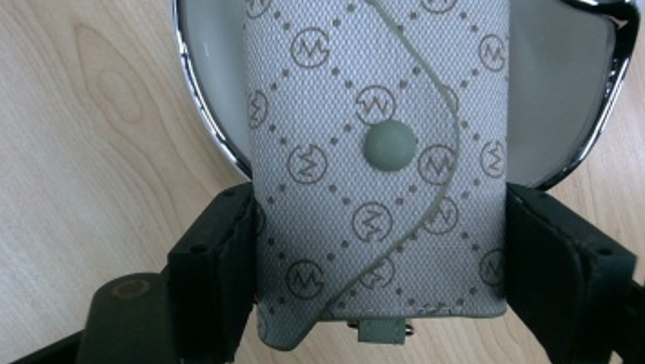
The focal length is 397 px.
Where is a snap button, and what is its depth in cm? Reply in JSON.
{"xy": [378, 148], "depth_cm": 7.9}
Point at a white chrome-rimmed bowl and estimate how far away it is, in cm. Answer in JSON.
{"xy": [200, 102], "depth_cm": 11.8}
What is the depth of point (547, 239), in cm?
7.4
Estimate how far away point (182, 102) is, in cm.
17.9
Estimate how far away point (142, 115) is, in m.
0.176
